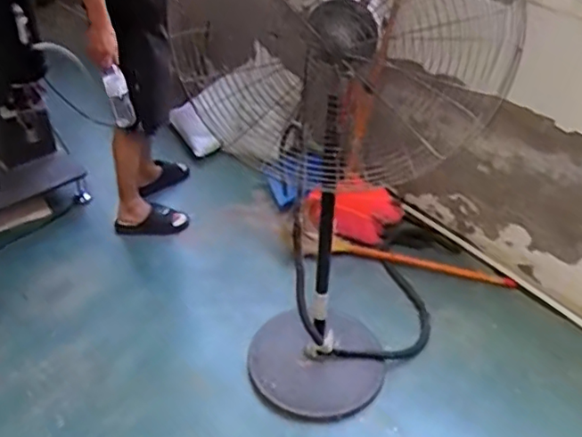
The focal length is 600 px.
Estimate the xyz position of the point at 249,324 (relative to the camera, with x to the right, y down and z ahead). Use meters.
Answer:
(-0.132, 0.333, 1.896)

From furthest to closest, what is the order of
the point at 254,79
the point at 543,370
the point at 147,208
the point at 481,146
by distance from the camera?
1. the point at 147,208
2. the point at 481,146
3. the point at 543,370
4. the point at 254,79

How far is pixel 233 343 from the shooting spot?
1.89m

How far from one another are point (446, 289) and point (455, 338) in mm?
197

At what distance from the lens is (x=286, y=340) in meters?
1.76

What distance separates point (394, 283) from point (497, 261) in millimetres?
451

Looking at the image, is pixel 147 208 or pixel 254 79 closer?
pixel 254 79

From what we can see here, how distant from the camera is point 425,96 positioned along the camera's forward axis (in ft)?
7.24

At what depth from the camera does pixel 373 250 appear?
2235 millimetres

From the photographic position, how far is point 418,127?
2.27 metres

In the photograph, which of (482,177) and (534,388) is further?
(482,177)

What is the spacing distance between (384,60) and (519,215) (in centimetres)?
71.8

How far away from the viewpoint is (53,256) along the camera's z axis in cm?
225.2

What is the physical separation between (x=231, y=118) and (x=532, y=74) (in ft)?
3.44

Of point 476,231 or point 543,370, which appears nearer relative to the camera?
point 543,370

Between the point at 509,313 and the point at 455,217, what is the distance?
450 mm

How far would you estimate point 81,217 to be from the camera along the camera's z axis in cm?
243.9

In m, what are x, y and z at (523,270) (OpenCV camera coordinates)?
(0.832, 0.186, 2.152)

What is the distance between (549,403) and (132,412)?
1.21m

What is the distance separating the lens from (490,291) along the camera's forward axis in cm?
208.9

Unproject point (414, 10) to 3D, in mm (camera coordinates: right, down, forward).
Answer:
(417, -700, 2026)

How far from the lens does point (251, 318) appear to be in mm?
1898

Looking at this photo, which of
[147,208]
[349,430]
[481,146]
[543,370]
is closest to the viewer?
[349,430]
